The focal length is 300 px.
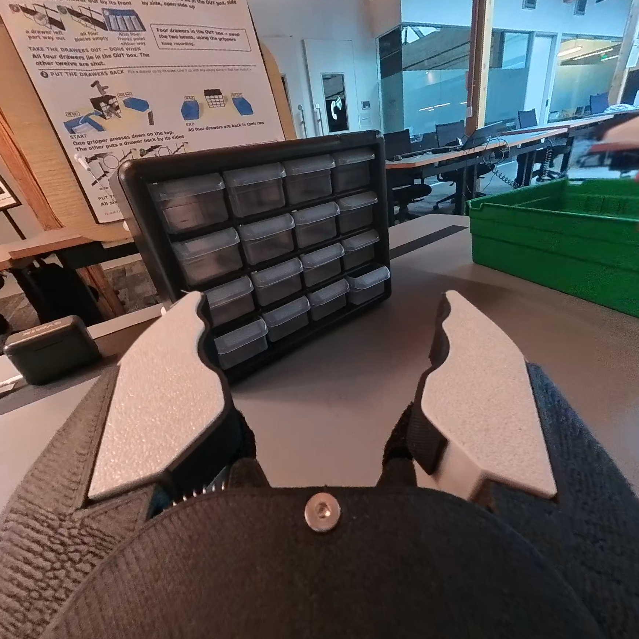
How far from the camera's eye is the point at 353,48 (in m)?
4.550

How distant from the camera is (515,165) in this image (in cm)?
394.1

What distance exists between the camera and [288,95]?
4.327 meters

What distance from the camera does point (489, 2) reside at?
10.691ft

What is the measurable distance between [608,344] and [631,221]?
4.69 inches

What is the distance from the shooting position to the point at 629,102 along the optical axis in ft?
14.908

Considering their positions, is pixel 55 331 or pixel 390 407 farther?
pixel 55 331

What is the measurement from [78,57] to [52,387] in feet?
1.279

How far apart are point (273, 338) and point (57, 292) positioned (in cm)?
192.2

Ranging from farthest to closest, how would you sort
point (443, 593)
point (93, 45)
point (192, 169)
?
point (93, 45)
point (192, 169)
point (443, 593)

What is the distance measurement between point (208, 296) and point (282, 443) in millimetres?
144

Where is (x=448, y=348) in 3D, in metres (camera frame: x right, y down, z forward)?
(0.039, 0.008, 0.089)

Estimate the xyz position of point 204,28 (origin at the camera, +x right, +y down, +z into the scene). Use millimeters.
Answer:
(-154, -394, 386)

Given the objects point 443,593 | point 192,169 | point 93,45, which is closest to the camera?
point 443,593

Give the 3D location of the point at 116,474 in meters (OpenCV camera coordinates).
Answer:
(-0.040, 0.030, 0.061)

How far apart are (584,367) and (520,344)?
0.052m

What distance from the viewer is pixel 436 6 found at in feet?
14.119

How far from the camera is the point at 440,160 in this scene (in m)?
2.208

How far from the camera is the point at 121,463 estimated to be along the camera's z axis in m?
0.063

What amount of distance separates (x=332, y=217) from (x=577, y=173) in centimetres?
579.3

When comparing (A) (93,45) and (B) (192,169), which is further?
(A) (93,45)

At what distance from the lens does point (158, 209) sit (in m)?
0.222

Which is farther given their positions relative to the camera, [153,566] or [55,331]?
[55,331]
